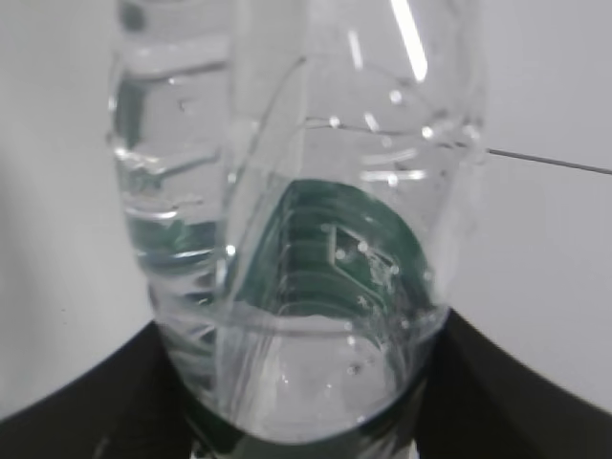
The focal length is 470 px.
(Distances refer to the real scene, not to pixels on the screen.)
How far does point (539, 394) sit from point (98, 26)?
234 mm

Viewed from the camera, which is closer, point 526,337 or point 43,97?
point 43,97

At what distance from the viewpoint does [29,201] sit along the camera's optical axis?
19.6 cm

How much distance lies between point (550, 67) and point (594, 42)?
0.90 inches

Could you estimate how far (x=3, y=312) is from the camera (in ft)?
0.628

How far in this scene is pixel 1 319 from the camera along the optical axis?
19.1 centimetres

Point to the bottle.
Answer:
(297, 240)

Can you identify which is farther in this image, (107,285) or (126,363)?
(107,285)

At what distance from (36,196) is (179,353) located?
146mm

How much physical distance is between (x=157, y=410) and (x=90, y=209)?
195 millimetres

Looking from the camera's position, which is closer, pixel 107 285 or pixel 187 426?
pixel 187 426

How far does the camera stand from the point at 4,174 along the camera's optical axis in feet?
0.583

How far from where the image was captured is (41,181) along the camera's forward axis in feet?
0.661

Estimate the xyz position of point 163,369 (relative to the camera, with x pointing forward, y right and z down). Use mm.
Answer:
(81, -25, 27)

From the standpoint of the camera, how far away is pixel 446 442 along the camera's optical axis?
8.4 centimetres

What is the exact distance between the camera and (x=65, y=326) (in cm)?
24.5

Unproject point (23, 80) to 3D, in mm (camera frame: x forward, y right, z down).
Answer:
(179, -108, -50)

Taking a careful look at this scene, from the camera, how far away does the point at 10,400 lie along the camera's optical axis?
0.677 ft
